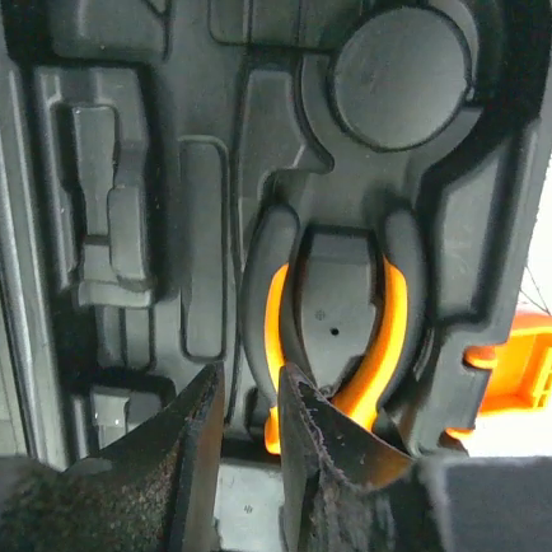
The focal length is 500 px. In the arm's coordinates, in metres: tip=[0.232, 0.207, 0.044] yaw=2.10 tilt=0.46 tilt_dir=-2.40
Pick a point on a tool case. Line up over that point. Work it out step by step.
Tool case: pixel (108, 197)
Where the gripper would land: (255, 348)
Offset right in the picture ≈ -0.043 m
Offset up in the picture ≈ 0.049 m
Picture right, in the arm's axes = (cos(yaw), sin(yaw)) = (cos(2.10), sin(2.10)) = (-0.505, 0.863)
Picture up, in the arm's axes = (-sin(yaw), cos(yaw)) = (-0.863, -0.505)
Move = offset right × picture right + offset up × picture up = -0.043 × (-0.505, 0.863) + 0.049 × (-0.863, -0.505) = (-0.021, -0.062) m
New position = tip + move = (0.232, 0.207) + (-0.021, -0.062) = (0.211, 0.145) m
Distance to move = √((-0.021)² + (-0.062)²) = 0.065 m
Lined up already (within 0.02 m)? 0.065 ≥ 0.02, so no
